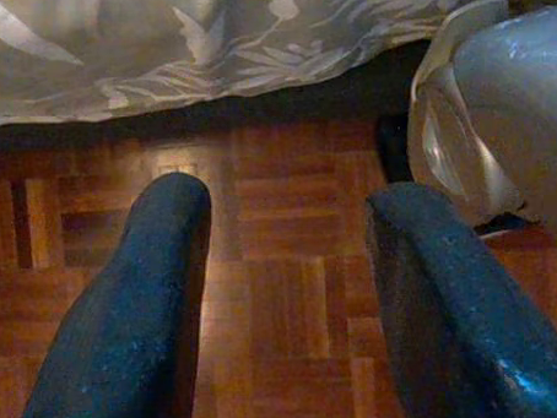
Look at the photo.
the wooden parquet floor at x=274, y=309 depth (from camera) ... 692 mm
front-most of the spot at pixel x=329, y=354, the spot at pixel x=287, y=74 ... the spot at pixel x=287, y=74
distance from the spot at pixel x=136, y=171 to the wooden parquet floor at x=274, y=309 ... 274 mm
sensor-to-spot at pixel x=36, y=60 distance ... 245 mm
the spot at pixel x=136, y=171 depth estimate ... 694 mm
